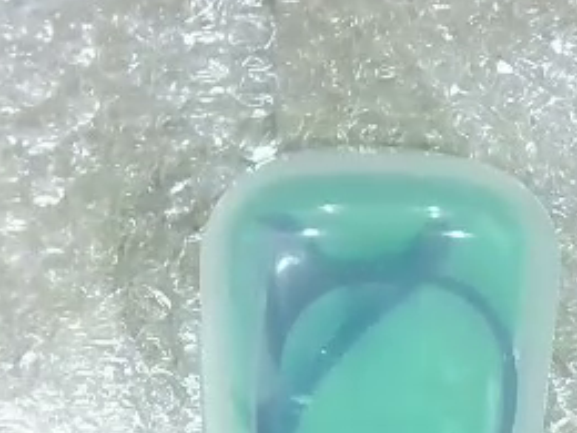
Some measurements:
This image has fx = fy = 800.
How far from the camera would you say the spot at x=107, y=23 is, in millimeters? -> 149
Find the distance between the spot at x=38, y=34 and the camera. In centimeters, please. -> 15.0
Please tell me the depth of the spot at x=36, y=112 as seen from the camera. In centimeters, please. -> 15.3
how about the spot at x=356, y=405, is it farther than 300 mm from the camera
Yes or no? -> no
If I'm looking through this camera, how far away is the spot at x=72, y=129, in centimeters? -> 15.3
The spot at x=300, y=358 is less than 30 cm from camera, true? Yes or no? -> yes
